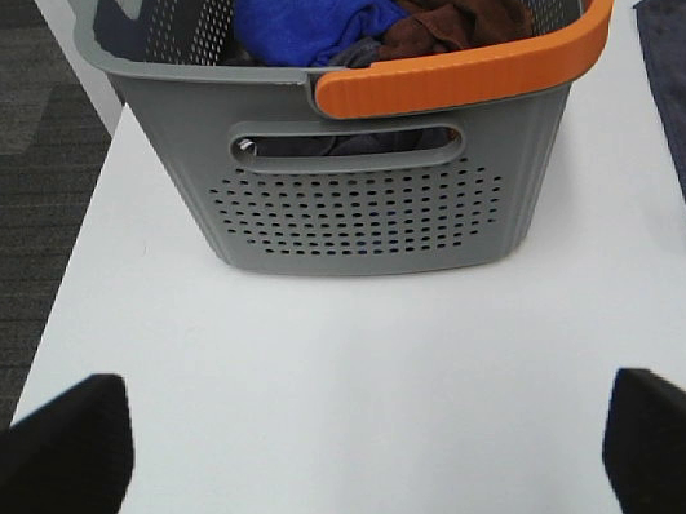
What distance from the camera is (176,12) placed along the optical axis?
0.441 metres

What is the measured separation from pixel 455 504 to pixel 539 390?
0.085 meters

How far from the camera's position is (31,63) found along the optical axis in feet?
5.855

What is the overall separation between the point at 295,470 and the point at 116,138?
0.326 meters

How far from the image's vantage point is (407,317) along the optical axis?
0.419m

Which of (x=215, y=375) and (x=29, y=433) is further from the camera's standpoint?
(x=215, y=375)

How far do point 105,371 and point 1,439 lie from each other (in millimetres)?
347

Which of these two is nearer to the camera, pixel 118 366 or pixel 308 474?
pixel 308 474

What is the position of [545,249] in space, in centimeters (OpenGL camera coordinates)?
(14.1, 0.5, -43.8)

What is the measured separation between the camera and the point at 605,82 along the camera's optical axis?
52.4 cm

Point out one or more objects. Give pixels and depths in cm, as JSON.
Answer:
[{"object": "grey basket", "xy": [371, 186], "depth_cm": 34.8}]

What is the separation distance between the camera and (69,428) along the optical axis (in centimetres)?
9.9

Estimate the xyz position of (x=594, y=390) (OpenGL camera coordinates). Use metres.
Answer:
(0.150, -0.080, -0.378)

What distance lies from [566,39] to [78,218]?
134.2 centimetres

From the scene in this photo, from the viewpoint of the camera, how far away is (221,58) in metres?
0.524

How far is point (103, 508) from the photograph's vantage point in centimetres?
11.1

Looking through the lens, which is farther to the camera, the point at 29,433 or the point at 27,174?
the point at 27,174

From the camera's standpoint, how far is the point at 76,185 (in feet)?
4.902
